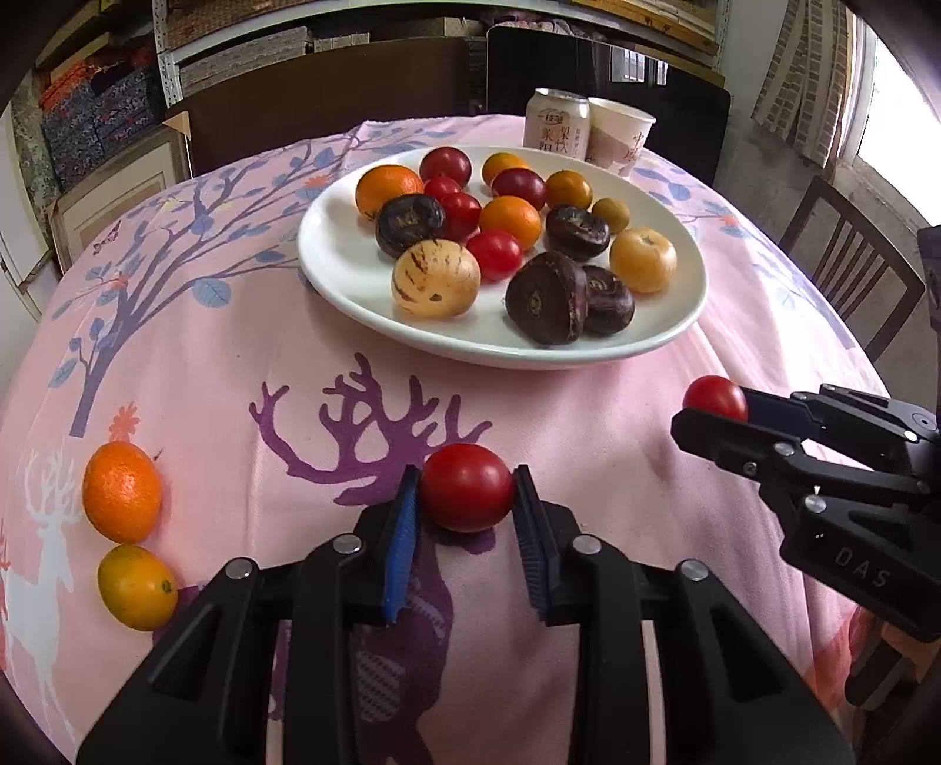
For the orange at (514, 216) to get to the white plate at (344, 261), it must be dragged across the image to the left.
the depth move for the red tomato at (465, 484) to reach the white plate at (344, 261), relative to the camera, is farther
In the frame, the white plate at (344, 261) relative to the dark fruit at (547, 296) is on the left.
